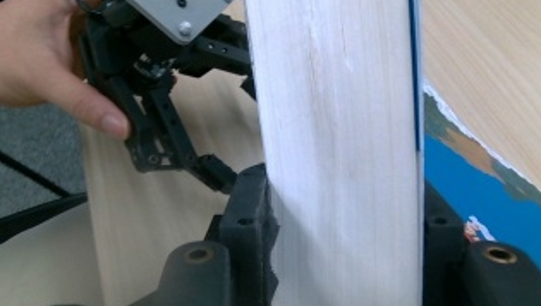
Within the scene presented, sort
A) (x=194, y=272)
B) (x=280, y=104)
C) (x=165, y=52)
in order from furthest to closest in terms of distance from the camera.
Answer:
(x=165, y=52)
(x=280, y=104)
(x=194, y=272)

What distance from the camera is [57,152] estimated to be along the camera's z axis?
1178 millimetres

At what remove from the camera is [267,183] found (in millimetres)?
93

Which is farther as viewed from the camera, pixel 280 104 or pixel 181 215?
pixel 181 215

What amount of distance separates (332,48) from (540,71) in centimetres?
34.0

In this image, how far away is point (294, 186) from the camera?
8.6 cm

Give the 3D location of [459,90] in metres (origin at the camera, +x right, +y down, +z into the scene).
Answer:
(0.166, -0.055, 0.319)

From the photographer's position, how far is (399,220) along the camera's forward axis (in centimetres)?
7.7

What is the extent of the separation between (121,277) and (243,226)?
21.3 centimetres

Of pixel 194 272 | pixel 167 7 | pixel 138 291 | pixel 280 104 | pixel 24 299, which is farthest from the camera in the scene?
pixel 24 299

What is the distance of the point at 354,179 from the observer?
0.080m

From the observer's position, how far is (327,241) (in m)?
0.083

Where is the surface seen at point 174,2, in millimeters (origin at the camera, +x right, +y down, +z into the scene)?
(-44, -69, 179)

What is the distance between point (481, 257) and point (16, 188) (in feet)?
4.233

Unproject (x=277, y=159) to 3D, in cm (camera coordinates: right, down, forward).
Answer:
(0.2, 0.1, 8.8)

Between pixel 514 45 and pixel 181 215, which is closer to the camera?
pixel 181 215

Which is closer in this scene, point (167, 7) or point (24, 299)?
point (167, 7)

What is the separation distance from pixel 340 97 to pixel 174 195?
0.225m

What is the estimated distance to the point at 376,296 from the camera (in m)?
0.079

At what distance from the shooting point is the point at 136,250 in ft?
0.861

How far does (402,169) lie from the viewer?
0.077 metres

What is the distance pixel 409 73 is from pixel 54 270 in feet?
1.147

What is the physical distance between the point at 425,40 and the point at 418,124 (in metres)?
0.317
